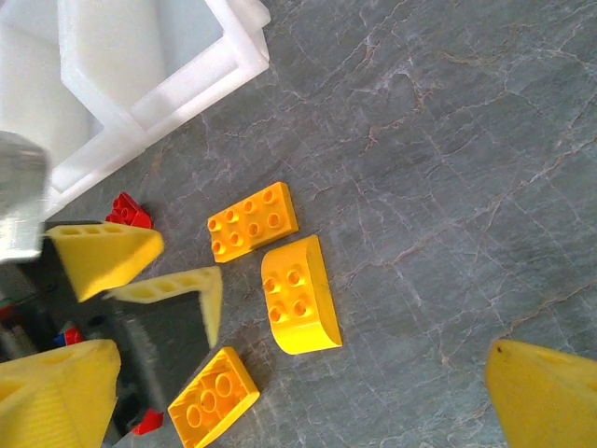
Operator: With image rows numbered from the top starting at zero, is the row number of the flat lego at (x=252, y=220) smaller than that of the upside-down yellow lego at (x=213, y=397)? Return JSON.
Robot: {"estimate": "yes"}
Operator: Sliding a ruler held flat across the picture from its bottom edge upward, which of the flat lego at (x=252, y=220) or the upside-down yellow lego at (x=213, y=397) does the ruler reach first? Return JSON.
Robot: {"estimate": "the upside-down yellow lego"}
